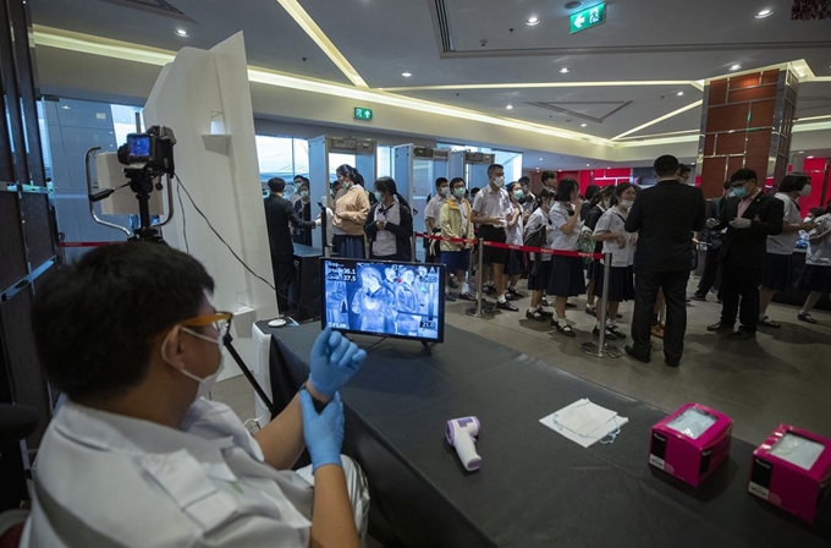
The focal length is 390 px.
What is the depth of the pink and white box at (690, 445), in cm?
92.0
